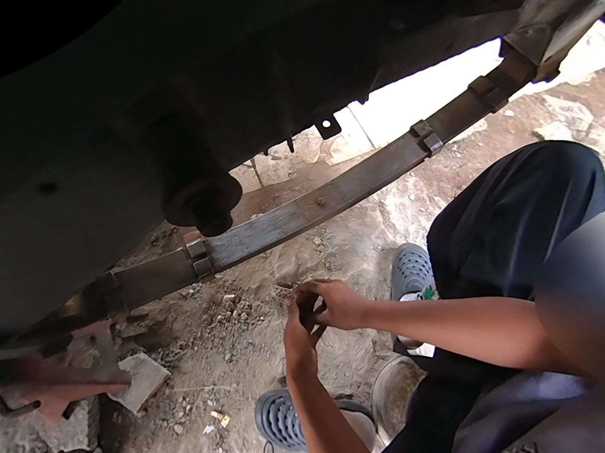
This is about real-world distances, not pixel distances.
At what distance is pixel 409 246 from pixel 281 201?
39.4 cm

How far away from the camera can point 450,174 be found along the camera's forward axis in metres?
0.860

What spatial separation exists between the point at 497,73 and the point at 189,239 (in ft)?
2.601

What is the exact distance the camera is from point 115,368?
58.7 cm

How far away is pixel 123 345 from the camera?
0.642m

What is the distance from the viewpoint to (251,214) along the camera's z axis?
0.775 m

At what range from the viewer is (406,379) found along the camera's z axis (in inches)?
21.42

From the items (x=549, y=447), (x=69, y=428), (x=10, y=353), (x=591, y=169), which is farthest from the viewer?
(x=69, y=428)

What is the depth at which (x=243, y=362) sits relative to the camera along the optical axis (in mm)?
647

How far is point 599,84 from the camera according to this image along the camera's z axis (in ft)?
3.367

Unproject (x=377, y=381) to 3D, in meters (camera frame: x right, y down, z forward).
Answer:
(0.186, 0.383, 0.635)

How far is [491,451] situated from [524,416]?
0.174 feet

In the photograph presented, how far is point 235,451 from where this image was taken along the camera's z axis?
58.8 cm

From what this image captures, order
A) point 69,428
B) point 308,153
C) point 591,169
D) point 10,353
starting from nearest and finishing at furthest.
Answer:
point 10,353 < point 591,169 < point 69,428 < point 308,153

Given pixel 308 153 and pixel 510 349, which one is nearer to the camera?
pixel 510 349

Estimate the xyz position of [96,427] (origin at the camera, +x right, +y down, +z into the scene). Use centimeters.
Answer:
(-46.4, 45.4, 57.7)

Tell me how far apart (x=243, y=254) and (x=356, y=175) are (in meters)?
0.283

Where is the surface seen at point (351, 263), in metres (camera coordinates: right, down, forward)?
(0.141, 0.107, 0.734)

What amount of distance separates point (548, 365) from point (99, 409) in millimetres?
855

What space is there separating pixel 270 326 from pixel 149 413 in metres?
0.345

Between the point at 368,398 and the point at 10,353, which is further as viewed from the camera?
the point at 368,398

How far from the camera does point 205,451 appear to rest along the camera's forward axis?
23.16 inches

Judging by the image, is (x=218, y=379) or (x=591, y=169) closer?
(x=591, y=169)
